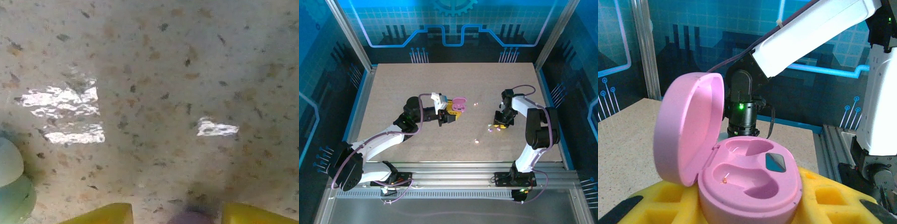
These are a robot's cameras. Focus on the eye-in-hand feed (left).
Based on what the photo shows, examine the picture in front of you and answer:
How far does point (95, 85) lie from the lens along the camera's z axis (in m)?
0.084

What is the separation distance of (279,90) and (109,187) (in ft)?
0.163

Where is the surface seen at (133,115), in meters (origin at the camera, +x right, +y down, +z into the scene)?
(-0.003, 0.001, 0.087)

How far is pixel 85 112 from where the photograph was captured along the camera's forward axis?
0.293 feet

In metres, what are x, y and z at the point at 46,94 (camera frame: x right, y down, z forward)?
(-0.023, -0.004, 0.089)

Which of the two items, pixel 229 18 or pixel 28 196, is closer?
pixel 229 18

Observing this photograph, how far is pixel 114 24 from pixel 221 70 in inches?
0.89

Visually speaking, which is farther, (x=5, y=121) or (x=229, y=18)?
(x=5, y=121)

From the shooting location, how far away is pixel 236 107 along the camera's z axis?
80 millimetres

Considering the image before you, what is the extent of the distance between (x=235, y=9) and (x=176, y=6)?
0.011m

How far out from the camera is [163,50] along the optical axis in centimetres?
7.6

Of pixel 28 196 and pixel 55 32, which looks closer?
pixel 55 32

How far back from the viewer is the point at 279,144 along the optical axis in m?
0.084

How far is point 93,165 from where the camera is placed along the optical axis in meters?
0.098

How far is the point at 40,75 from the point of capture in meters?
0.086

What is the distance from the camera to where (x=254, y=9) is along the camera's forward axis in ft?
0.222

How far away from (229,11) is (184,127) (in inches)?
1.11

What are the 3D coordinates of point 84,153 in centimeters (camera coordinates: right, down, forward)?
(-1.6, 1.0, 9.7)

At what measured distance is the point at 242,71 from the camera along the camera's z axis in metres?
0.075
